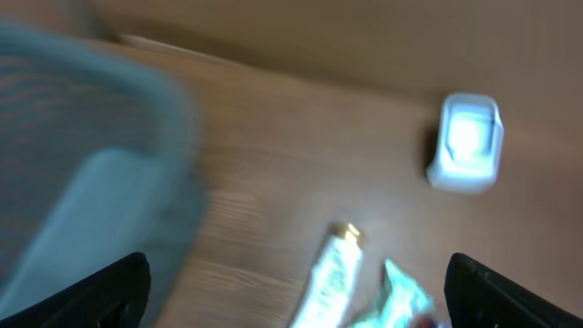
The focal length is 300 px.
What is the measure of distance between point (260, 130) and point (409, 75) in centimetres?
29.3

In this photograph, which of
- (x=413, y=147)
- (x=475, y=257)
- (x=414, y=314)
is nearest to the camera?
(x=414, y=314)

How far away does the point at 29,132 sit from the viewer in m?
0.41

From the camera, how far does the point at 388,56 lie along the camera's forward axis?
1.674ft

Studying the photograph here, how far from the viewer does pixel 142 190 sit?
48.5cm

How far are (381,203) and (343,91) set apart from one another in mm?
229

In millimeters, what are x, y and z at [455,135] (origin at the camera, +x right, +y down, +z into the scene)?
(262, -48, 472)

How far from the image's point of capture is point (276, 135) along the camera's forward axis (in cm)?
55.1

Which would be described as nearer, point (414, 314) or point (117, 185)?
point (414, 314)

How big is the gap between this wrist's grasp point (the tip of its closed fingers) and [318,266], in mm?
376

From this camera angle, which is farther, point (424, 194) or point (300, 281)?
point (424, 194)

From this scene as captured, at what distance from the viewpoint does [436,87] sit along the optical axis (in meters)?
0.55

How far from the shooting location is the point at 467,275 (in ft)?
0.26

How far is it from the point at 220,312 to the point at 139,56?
1.708 ft

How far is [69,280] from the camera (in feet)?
1.44

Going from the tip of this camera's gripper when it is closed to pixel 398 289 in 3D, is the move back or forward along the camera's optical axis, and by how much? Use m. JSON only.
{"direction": "forward", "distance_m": 0.343}

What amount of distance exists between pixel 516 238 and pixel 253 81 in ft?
1.80

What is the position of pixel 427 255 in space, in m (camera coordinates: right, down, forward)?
(0.223, 0.149, 0.485)

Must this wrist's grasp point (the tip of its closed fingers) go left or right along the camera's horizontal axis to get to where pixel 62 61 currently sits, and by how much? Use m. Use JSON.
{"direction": "left", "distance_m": 0.227}

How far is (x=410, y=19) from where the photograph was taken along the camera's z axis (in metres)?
0.43

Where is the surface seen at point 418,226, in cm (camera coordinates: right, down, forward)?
(21.3, 10.4, 50.0)

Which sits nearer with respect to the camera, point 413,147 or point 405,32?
point 405,32

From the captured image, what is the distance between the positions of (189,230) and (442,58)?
0.51 metres

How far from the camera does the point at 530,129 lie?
1.835 ft

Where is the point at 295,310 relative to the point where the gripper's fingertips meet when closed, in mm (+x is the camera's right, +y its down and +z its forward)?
(6, 191, 362)

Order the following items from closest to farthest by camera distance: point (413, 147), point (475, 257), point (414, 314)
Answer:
point (414, 314)
point (475, 257)
point (413, 147)

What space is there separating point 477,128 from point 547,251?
24.3 cm
